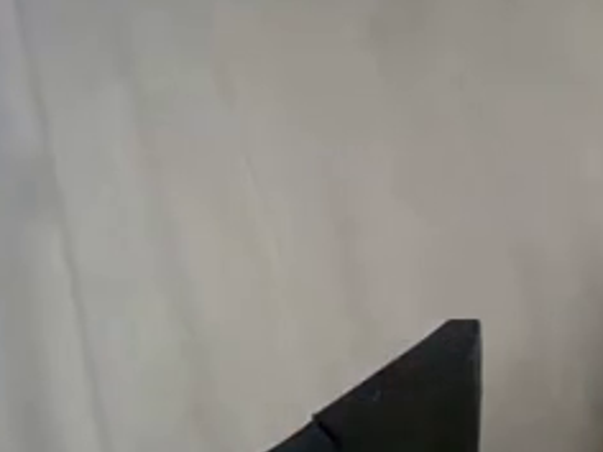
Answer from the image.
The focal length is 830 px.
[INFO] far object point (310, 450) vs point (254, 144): point (254, 144)
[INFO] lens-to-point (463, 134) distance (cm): 14.8
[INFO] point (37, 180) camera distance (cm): 15.6
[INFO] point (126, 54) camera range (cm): 16.4
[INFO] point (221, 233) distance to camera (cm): 14.8
